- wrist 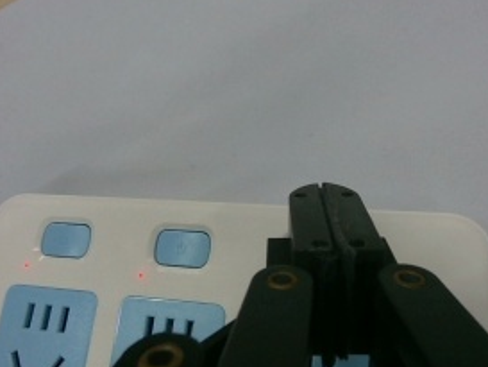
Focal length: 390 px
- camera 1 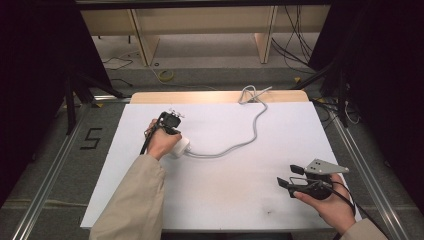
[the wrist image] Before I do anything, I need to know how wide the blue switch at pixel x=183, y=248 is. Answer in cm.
1.2
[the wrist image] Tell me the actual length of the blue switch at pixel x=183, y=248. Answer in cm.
1.8
